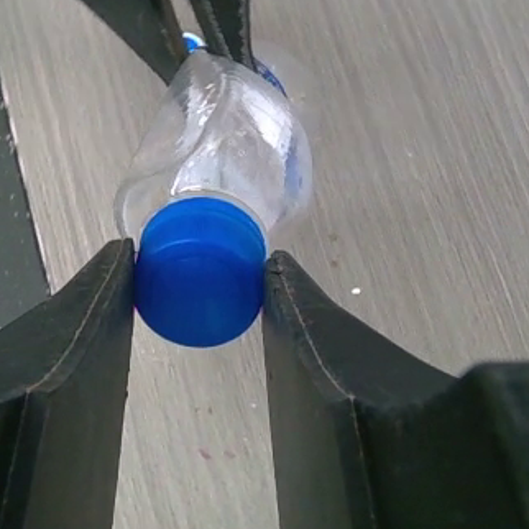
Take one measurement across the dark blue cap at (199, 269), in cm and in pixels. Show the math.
Real span ≈ 3.4 cm
Edge pixels: (194, 347), (205, 197)
Apparent span = √((205 − 194)² + (347 − 197)²) = 150 px
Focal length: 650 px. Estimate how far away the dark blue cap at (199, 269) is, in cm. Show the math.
Distance from the camera = focal length × real span / apparent span = 650 × 3.4 / 150 = 14.7 cm
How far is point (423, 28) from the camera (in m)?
0.434
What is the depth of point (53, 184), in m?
0.429
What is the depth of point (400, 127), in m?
0.425
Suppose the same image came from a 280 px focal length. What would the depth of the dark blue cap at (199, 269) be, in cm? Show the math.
Distance from the camera = focal length × real span / apparent span = 280 × 3.4 / 150 = 6.3 cm
